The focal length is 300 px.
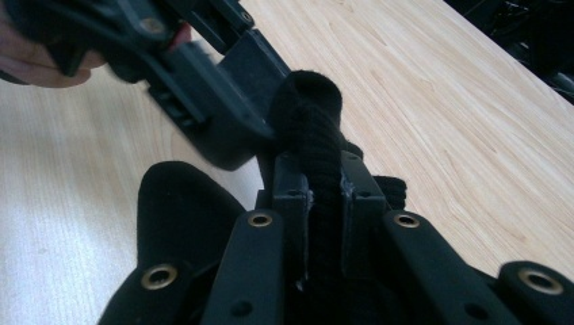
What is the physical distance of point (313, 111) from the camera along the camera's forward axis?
9.3 cm

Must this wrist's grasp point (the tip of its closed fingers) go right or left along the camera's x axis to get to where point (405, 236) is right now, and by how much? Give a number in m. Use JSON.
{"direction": "right", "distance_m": 0.018}

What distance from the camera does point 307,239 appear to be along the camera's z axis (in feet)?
0.260

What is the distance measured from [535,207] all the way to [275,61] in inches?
11.67

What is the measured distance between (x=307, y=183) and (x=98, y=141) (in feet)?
0.635

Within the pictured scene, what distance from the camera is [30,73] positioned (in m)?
0.149

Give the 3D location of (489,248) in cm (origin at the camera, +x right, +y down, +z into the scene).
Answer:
(16.3, 7.0, 23.5)

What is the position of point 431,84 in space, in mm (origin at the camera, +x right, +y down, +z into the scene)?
(169, -91, 343)

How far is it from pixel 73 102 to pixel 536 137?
0.462 m

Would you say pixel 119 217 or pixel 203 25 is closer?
pixel 203 25

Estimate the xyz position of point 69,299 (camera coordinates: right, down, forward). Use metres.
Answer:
(-0.118, 0.075, 0.159)

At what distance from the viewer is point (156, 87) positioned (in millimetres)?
84

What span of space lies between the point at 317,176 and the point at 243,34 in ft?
0.259

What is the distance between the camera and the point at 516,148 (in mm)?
313

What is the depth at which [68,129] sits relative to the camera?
213mm

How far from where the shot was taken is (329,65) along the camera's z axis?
1.050 feet

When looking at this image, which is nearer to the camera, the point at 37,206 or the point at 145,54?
the point at 145,54

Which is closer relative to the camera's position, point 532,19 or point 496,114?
point 496,114

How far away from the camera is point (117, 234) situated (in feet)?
0.595

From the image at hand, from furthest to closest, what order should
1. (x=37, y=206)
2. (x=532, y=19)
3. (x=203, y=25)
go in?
(x=532, y=19), (x=37, y=206), (x=203, y=25)

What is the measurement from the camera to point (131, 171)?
0.678 ft

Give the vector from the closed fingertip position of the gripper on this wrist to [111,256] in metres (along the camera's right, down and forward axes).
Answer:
(-0.113, 0.050, 0.062)

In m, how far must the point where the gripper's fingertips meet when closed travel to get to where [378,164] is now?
0.163

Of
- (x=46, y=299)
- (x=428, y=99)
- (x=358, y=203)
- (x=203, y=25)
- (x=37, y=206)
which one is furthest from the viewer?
(x=428, y=99)

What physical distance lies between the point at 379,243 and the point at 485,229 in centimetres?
22.7

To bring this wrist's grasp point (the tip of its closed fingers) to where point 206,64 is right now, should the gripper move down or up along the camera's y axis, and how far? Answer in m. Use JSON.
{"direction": "up", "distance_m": 0.034}
